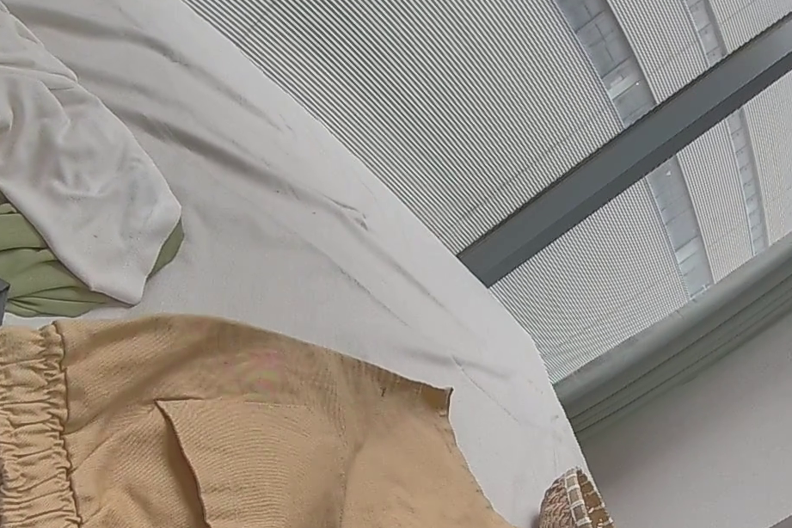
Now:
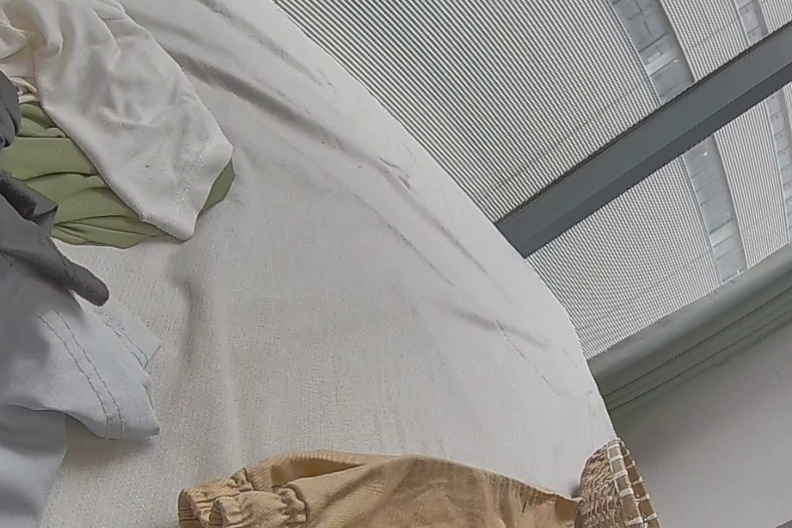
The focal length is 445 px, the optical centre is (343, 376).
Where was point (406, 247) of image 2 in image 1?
[359, 291]
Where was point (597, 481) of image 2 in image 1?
[555, 511]
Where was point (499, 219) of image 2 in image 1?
[463, 250]
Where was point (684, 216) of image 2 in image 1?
[649, 235]
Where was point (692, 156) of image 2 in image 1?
[656, 177]
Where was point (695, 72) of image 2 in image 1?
[657, 95]
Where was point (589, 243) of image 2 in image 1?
[551, 271]
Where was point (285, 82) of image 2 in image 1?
[242, 131]
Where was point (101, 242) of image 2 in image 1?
[52, 313]
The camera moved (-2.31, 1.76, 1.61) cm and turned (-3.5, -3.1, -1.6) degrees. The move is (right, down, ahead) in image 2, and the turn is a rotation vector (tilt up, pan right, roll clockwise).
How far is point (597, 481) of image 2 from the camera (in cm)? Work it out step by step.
Same point in image 1: (555, 511)
Lens distortion: too large to triangulate
Depth by eye ≈ 52.9 cm
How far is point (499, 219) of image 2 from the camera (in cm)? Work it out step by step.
Same point in image 1: (463, 250)
Lens distortion: too large to triangulate
Depth by eye ≈ 140.6 cm
